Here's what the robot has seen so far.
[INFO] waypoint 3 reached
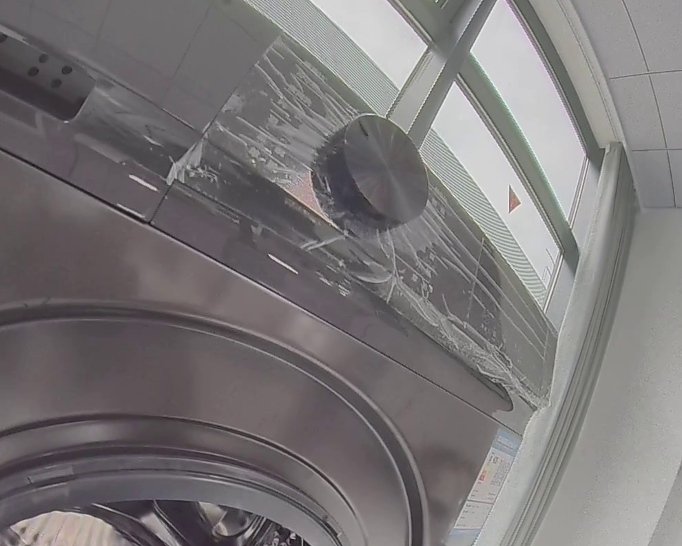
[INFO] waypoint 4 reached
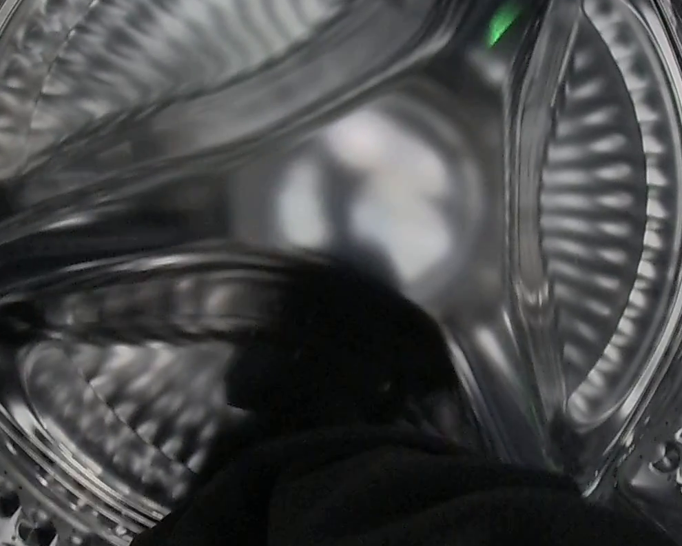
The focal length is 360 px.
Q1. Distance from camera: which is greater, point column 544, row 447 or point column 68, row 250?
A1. point column 544, row 447

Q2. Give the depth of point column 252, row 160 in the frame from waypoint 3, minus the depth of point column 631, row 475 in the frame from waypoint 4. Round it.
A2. -3 cm

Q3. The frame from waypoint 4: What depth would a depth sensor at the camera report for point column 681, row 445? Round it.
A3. around 16 cm

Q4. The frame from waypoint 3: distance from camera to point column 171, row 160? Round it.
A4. around 14 cm

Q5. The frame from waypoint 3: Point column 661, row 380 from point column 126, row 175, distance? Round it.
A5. around 265 cm

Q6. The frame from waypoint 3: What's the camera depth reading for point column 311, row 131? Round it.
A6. around 17 cm

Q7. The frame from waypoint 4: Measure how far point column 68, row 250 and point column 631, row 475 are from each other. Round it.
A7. around 36 cm

